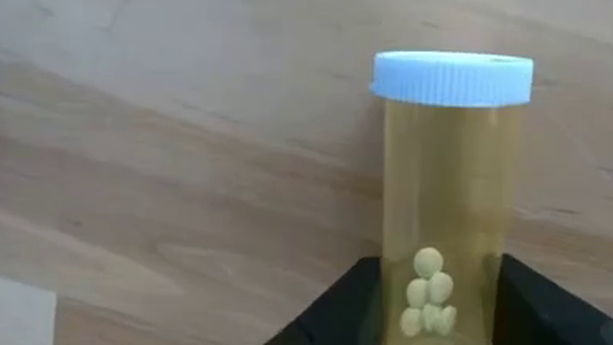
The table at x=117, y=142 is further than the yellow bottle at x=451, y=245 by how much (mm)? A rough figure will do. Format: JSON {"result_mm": 33}
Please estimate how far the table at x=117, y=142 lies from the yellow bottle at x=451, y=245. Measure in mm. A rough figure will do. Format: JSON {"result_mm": 75}
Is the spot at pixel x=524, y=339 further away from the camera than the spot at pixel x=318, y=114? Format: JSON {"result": false}
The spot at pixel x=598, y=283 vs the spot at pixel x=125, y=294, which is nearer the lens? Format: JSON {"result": "spot at pixel x=598, y=283"}
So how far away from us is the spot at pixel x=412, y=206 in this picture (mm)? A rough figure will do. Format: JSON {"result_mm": 86}
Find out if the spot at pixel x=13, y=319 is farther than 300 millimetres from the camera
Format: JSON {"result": false}
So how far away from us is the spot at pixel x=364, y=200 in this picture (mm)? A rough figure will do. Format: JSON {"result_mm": 107}
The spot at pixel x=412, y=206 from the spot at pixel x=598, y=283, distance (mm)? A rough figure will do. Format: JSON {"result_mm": 48}
